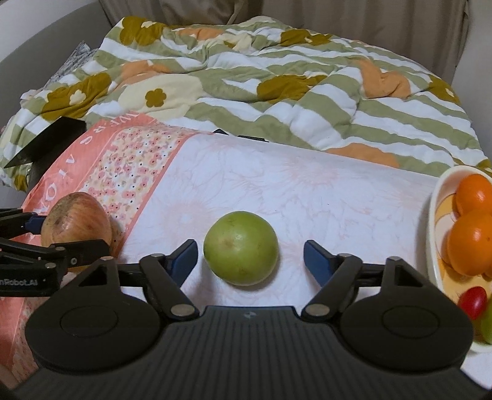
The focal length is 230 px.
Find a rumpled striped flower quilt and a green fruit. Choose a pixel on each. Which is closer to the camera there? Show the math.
Rumpled striped flower quilt: pixel (276, 92), depth ~ 57.5 cm
Green fruit: pixel (241, 247), depth ~ 13.7 cm
Compare the depths: 13.7 < 57.5
Closer: green fruit
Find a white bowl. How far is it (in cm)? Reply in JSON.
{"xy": [438, 215], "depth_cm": 17.0}
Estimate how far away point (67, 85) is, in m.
0.662
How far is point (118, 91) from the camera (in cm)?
62.7
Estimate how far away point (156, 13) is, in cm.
98.1
